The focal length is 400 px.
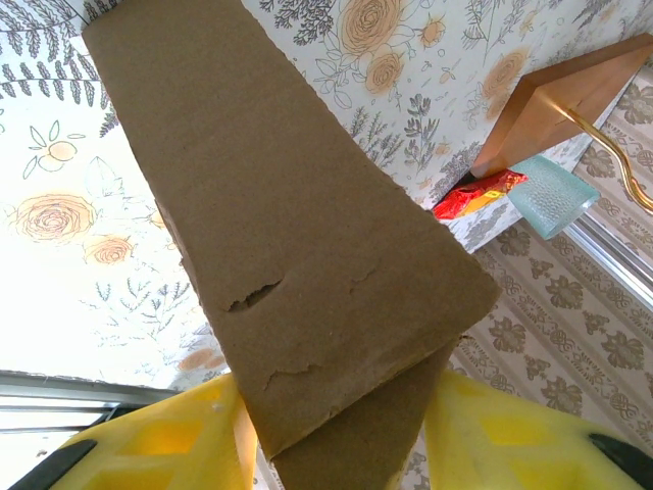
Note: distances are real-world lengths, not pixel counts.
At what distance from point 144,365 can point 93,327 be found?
3.96 inches

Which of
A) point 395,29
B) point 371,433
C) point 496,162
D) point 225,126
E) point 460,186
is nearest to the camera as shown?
point 371,433

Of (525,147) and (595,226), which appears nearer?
(525,147)

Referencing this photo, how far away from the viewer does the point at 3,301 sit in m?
0.217

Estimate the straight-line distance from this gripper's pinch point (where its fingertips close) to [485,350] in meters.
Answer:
0.726

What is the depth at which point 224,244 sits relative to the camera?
0.093 meters

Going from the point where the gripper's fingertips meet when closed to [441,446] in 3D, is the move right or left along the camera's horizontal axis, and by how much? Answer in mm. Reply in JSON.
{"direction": "right", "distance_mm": 18}

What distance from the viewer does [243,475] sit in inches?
2.95

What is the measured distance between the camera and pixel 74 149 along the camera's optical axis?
176 mm

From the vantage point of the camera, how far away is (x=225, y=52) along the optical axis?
0.394ft

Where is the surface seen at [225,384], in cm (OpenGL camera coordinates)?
(-2.2, -2.9, -8.4)

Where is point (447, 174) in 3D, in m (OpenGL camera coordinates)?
(0.124, 0.076, -0.420)

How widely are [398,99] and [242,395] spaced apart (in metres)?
0.247

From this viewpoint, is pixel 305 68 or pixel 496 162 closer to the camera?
pixel 305 68

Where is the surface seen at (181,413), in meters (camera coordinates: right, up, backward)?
(-0.027, -0.031, -0.072)

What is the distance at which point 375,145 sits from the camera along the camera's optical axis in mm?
305

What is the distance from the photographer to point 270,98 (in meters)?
0.109

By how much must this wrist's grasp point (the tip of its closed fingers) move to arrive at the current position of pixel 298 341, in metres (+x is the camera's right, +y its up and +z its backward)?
(-0.008, 0.015, 0.011)

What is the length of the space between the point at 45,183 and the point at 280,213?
0.486 feet

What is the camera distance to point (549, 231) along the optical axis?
0.457 meters

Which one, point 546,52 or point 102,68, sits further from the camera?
point 546,52

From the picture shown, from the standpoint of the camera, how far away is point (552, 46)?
340 mm

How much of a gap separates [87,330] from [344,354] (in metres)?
0.267

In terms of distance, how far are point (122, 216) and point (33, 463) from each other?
33.3 cm

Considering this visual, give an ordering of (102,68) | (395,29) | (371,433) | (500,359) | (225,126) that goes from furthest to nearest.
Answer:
(500,359), (395,29), (102,68), (225,126), (371,433)

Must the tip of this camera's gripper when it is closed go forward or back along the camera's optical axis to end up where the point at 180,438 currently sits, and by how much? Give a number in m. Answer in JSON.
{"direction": "back", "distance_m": 0.021}

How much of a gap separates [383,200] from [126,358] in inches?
12.91
